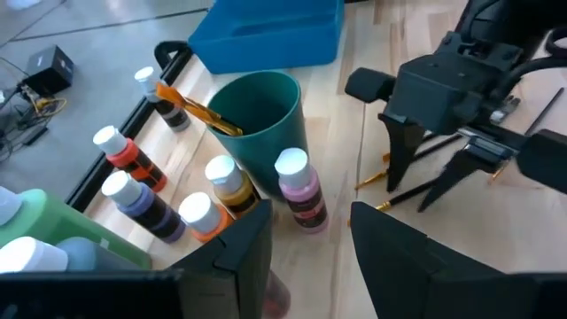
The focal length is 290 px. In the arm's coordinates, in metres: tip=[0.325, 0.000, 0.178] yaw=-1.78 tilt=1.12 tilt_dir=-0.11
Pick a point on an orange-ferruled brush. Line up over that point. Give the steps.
Orange-ferruled brush: at (166, 92)
Going straight down, the gripper lands: below the picture
Error right in the picture ≈ -0.101 m
Error up in the picture ≈ 0.120 m
Picture right, in the arm's axes = (cos(yaw), sin(yaw)) = (cos(-1.78), sin(-1.78)) = (-0.208, -0.978)
Picture up, in the arm's axes = (-sin(yaw), cos(yaw)) = (0.978, -0.208)
Move = error right × picture right + error up × picture up = -0.101 × (-0.208, -0.978) + 0.120 × (0.978, -0.208) = (0.138, 0.074) m
Target = tip + move = (0.325, 0.000) + (0.138, 0.074) = (0.463, 0.074) m
Distance to move = √(0.138² + 0.074²) = 0.157 m
Lined up before the move (within 0.02 m)? 0.157 ≥ 0.02, so no
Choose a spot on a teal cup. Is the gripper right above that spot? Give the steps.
Teal cup: at (257, 102)
Going straight down, the gripper lands: below the picture
Error right in the picture ≈ -0.054 m
Error up in the picture ≈ 0.180 m
Picture right, in the arm's axes = (cos(yaw), sin(yaw)) = (cos(-1.78), sin(-1.78)) = (-0.208, -0.978)
Picture up, in the arm's axes = (-sin(yaw), cos(yaw)) = (0.978, -0.208)
Move = error right × picture right + error up × picture up = -0.054 × (-0.208, -0.978) + 0.180 × (0.978, -0.208) = (0.187, 0.015) m
Target = tip + move = (0.325, 0.000) + (0.187, 0.015) = (0.512, 0.015) m
Distance to move = √(0.187² + 0.015²) = 0.188 m
Lined up (within 0.02 m)? 0.188 ≥ 0.02, so no
